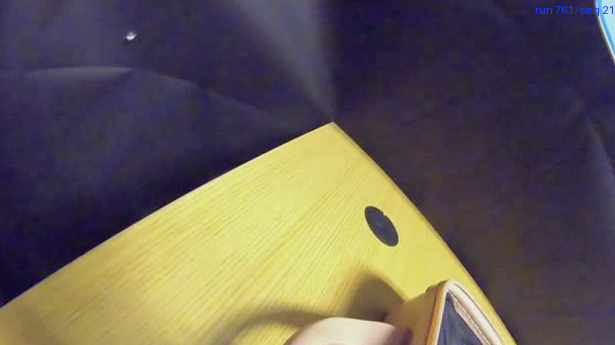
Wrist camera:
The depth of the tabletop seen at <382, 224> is 37 centimeters.
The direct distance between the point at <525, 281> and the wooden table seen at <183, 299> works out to 48 centimeters.
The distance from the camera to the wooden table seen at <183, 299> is 15 centimeters.
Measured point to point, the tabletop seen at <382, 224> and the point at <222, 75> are 28 centimeters apart.
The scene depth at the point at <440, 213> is 44 centimeters.
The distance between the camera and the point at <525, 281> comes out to 39 centimeters.
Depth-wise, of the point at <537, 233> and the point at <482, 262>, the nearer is the point at <537, 233>.
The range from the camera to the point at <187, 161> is 41 centimeters.
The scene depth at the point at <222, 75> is 38 centimeters.
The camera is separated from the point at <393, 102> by 39 centimeters.
